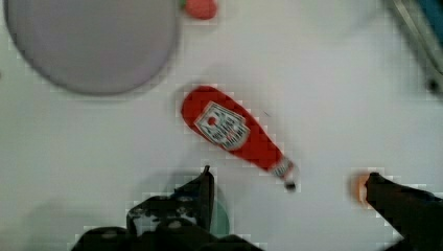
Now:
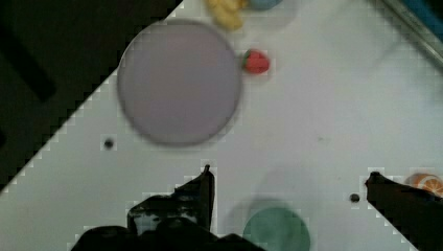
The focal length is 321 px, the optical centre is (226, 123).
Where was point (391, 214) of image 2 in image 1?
on the gripper
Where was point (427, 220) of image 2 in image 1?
on the gripper
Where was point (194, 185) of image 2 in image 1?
on the gripper
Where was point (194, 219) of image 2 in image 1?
on the gripper
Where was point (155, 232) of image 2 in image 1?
on the gripper
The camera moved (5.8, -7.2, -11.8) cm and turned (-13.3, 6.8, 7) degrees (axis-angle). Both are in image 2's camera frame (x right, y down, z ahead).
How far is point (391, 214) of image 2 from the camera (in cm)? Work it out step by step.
In image 1: it moves with the camera, so can't triangulate
Depth by eye: about 14.7 cm
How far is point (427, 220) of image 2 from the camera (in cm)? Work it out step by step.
In image 1: it moves with the camera, so can't triangulate
Depth by eye: about 12.1 cm
